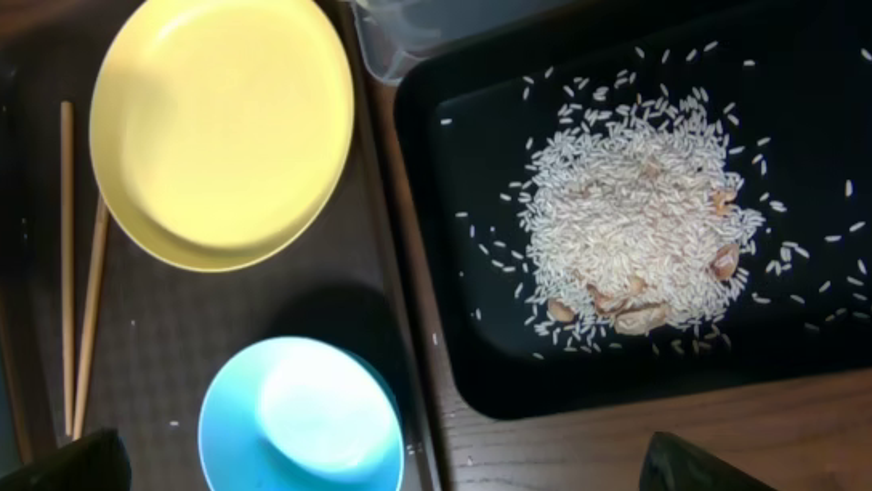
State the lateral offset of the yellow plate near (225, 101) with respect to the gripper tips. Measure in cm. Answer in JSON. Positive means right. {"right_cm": -10.1}
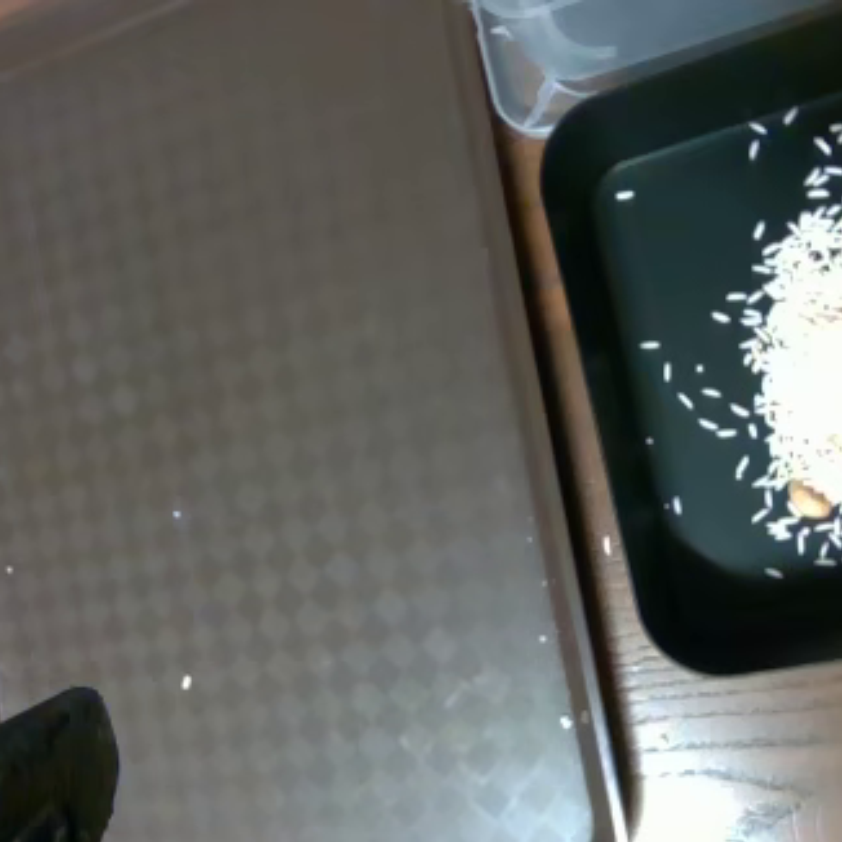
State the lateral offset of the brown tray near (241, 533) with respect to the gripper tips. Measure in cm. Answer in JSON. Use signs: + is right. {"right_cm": -11.5}
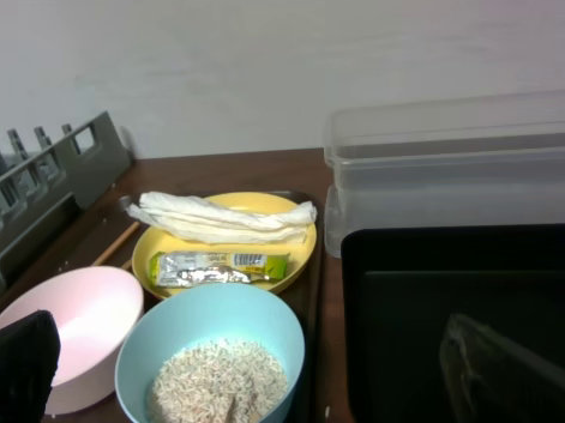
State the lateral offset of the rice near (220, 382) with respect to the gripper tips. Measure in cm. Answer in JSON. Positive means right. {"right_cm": -1.7}
